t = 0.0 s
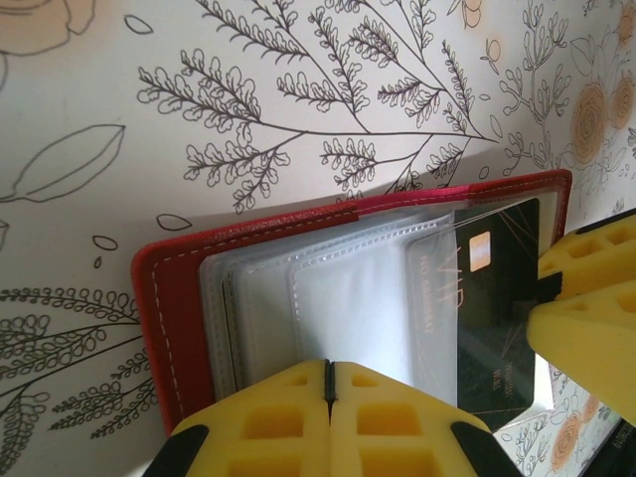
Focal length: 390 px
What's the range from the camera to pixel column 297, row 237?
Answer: 9.1 cm
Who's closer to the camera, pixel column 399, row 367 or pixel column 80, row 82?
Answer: pixel column 80, row 82
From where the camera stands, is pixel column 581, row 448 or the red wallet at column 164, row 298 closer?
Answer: the red wallet at column 164, row 298
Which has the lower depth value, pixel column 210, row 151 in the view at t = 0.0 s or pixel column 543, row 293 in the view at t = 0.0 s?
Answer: pixel column 210, row 151 in the view at t = 0.0 s
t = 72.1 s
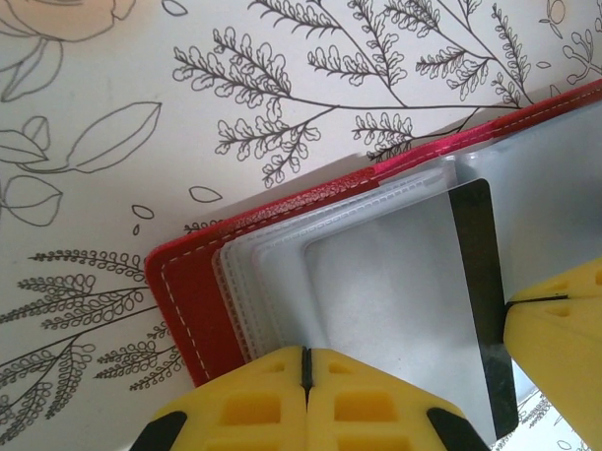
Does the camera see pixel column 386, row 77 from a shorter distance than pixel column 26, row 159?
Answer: no
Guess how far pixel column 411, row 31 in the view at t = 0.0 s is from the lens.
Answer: 10.9 cm
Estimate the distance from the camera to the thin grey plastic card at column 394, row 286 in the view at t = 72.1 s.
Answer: 10.0 cm
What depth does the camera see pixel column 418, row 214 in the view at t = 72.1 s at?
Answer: 9.9 cm
